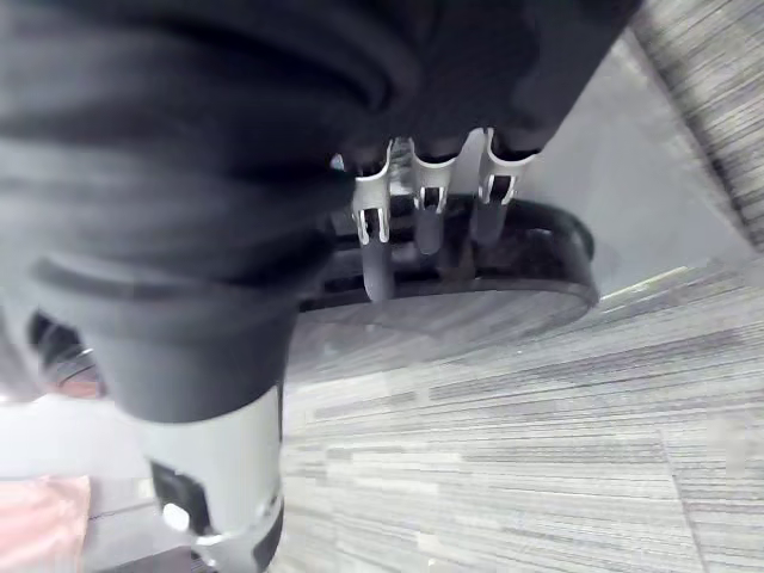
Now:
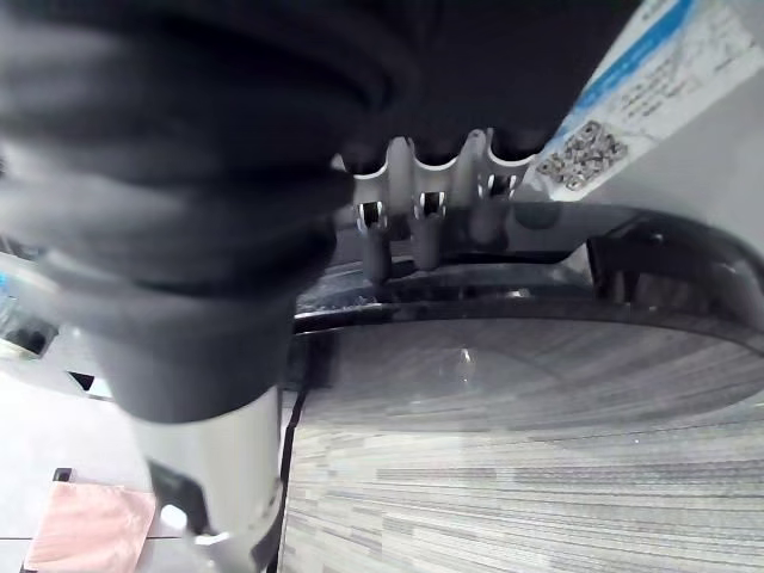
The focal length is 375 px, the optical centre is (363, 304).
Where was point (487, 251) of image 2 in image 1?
hidden
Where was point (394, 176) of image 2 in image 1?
hidden
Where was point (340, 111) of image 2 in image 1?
on the gripper
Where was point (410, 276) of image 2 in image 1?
hidden
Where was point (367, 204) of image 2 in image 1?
on the gripper
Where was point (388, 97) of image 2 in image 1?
on the gripper
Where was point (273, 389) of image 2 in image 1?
on the gripper
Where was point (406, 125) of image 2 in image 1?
on the gripper
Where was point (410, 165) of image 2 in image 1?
hidden
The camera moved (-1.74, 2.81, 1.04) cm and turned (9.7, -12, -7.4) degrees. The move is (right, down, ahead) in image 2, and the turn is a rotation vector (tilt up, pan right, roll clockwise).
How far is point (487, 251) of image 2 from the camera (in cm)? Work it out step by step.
Match in image 1: hidden, so can't triangulate
Depth ~ 18.1 cm
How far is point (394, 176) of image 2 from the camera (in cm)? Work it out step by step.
Match in image 1: hidden, so can't triangulate
Depth ~ 12.9 cm
